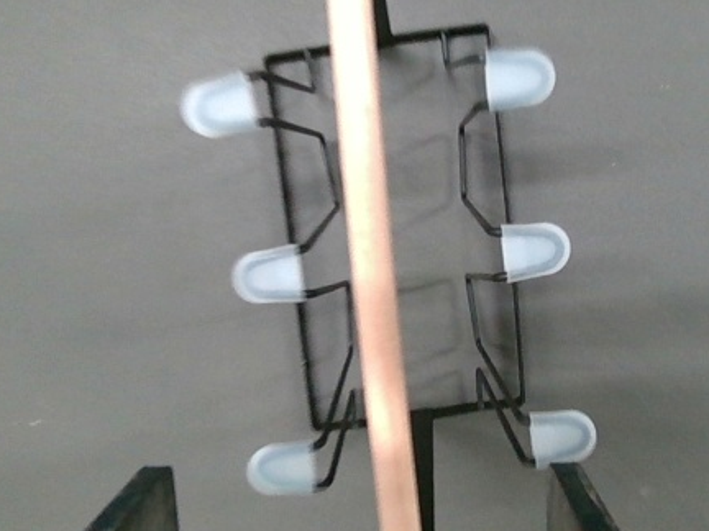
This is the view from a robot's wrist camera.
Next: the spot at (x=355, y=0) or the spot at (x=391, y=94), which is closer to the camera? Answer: The spot at (x=355, y=0)
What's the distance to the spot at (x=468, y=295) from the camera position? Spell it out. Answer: Thirty-eight centimetres
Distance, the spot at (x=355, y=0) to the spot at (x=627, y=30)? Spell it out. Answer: Twenty-three centimetres
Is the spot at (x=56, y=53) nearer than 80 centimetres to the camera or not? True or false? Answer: True
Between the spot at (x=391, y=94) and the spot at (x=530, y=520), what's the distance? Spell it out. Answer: Twenty-eight centimetres
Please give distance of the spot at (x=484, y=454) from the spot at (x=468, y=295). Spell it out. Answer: Ten centimetres
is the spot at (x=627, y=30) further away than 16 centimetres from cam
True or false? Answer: True
